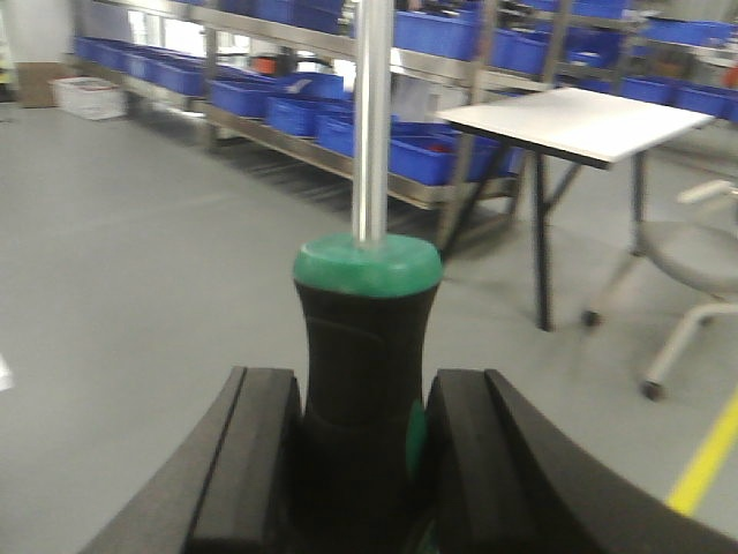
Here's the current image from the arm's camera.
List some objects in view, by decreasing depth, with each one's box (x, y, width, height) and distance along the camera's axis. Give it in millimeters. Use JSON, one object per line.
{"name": "blue plastic bin", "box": [210, 81, 67, 37], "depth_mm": 3212}
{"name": "blue plastic bin", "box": [265, 96, 66, 41], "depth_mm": 2991}
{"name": "blue plastic bin", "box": [490, 29, 60, 45], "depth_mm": 2539}
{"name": "metal shelving rack", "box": [75, 0, 552, 244], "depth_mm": 2248}
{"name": "blue plastic bin", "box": [394, 12, 87, 48], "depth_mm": 2212}
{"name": "office chair", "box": [637, 180, 101, 220], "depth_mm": 1782}

